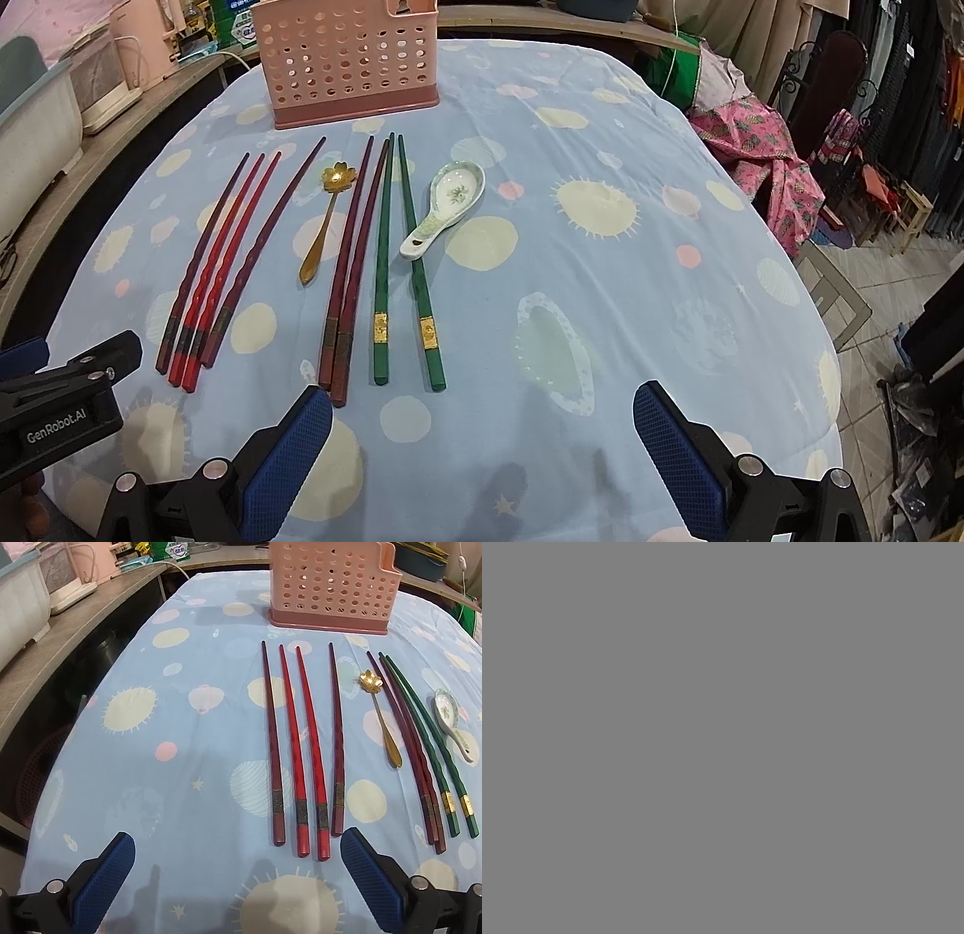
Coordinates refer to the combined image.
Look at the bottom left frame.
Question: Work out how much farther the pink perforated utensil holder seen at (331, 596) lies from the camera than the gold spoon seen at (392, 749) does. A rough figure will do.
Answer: Roughly 90 millimetres

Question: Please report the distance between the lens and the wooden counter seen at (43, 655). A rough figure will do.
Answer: Roughly 285 millimetres

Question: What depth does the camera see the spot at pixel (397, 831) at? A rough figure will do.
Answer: Roughly 150 millimetres

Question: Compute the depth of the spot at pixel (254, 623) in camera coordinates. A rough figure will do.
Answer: Roughly 332 millimetres

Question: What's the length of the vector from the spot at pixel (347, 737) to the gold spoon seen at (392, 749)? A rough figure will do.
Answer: Roughly 43 millimetres

